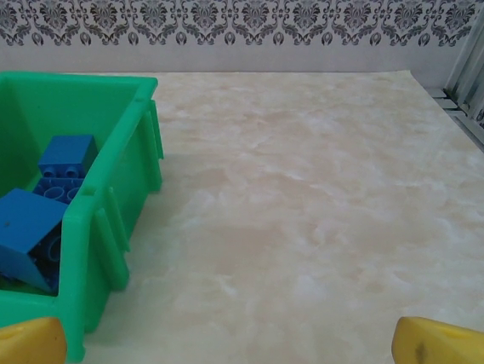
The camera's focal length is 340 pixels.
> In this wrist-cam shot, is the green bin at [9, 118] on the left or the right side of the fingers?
left
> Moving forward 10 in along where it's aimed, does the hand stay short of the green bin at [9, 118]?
no
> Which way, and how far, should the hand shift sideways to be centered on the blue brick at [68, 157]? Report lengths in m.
left 0.117 m
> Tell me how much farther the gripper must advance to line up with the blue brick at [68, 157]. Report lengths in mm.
about 169 mm
